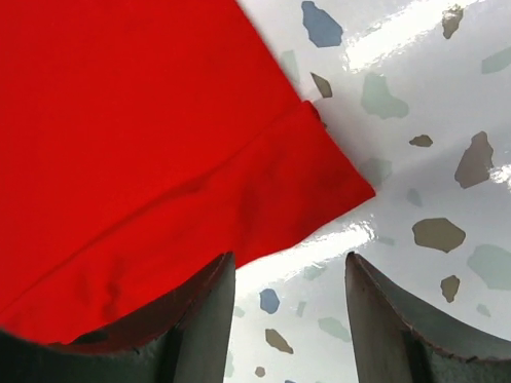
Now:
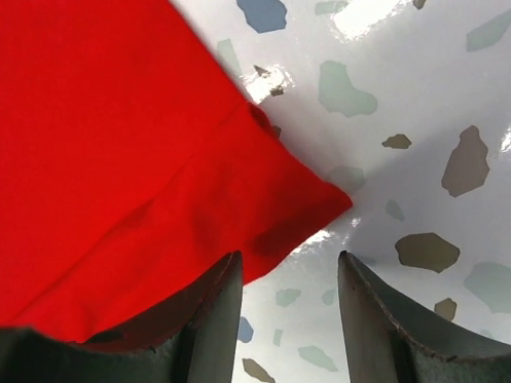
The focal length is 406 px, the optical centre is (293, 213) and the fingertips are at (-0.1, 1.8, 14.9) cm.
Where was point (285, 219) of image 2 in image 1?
[321, 200]
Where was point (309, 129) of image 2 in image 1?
[351, 127]
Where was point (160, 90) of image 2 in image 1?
[228, 87]
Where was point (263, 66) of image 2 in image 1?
[319, 73]
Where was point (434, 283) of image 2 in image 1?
[442, 262]
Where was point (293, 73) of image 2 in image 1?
[342, 81]
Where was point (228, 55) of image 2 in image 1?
[290, 63]
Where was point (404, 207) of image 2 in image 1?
[422, 195]
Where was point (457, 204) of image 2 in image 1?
[465, 195]
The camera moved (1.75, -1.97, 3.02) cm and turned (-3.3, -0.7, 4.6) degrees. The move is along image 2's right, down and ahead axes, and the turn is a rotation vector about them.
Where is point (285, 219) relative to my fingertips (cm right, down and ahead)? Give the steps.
Same point in image 1: (321, 200)
Lens distortion: small
Corrected for the turn = (321, 200) rotated by (3.3, 0.7, -4.6) degrees = (324, 174)
Disparity in y = 174 - 219 = -45 px
Pixels from centre = 174 - 213 = -39 px
Depth = (focal length * move down - pixels from centre * move ahead) / disparity = (406 * (-1.97) - (-39) * 3.02) / (-45) = (-799.82 - (-117.78)) / (-45) = -682.04 / (-45) = 15.2 cm
Right of the camera = (x - centre x) * depth / focal length = (285 - 293) * 15.2 / 406 = -0.3 cm
Down from the camera = (y - centre y) * depth / focal length = (219 - 213) * 15.2 / 406 = 0.2 cm
Offset = (right, down, depth) - fingertips = (-0.3, 0.2, 15.2) - (-0.1, 1.8, 14.9) = (-0.2, -1.6, 0.3) cm
Between the fingers? maybe
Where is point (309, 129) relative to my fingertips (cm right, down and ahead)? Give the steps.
Same point in image 1: (351, 127)
Lens distortion: small
Corrected for the turn = (351, 127) rotated by (3.3, 0.7, -4.6) degrees = (349, 97)
Disparity in x = 349 - 309 = 40 px
Pixels from centre = 349 - 293 = 56 px
Depth = (focal length * move right - pixels from centre * move ahead) / disparity = (406 * 1.75 - 56 * 3.02) / 40 = (710.5 - 169.12) / 40 = 541.38 / 40 = 13.5 cm
Right of the camera = (x - centre x) * depth / focal length = (309 - 293) * 13.5 / 406 = 0.5 cm
Down from the camera = (y - centre y) * depth / focal length = (129 - 213) * 13.5 / 406 = -2.8 cm
Offset = (right, down, depth) - fingertips = (0.5, -2.8, 13.5) - (-0.1, 1.8, 14.9) = (0.6, -4.6, -1.4) cm
Between the fingers? no
